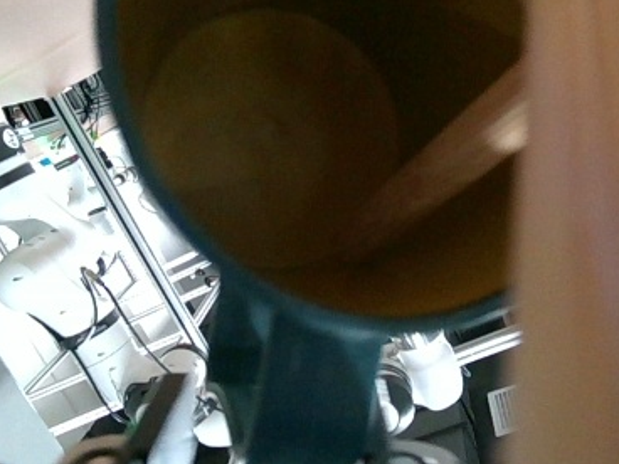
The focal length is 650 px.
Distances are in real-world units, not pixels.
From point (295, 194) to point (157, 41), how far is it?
53 millimetres

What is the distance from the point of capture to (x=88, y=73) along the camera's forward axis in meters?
1.655

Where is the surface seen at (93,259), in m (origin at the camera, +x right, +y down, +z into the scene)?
(-0.391, 0.049, 1.187)

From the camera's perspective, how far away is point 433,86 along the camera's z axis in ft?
0.498

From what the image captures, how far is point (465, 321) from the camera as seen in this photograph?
0.098 m

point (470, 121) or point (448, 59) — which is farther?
point (448, 59)

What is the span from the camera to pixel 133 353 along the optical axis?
46.92 inches

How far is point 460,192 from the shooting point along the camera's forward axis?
0.123 meters

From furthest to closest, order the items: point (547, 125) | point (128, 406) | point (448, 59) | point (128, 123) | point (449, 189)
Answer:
point (128, 406) → point (448, 59) → point (449, 189) → point (128, 123) → point (547, 125)

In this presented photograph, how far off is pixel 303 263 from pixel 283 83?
0.047 metres

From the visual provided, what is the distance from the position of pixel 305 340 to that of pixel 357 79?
8.2 centimetres

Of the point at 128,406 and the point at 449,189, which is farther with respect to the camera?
the point at 128,406

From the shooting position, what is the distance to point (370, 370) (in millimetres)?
119

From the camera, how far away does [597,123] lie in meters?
0.062

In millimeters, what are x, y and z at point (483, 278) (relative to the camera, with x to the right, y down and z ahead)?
(28, 7, 107)

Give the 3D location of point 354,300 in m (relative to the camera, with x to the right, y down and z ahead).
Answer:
(0.008, 0.012, 0.113)

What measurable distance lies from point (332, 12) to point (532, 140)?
11.0 centimetres

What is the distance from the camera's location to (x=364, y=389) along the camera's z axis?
11.9 centimetres

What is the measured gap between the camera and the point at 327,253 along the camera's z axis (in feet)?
0.549

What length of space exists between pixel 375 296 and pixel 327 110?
2.86 inches

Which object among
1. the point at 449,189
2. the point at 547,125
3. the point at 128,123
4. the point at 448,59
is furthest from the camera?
the point at 448,59

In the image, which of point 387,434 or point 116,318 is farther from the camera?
point 116,318
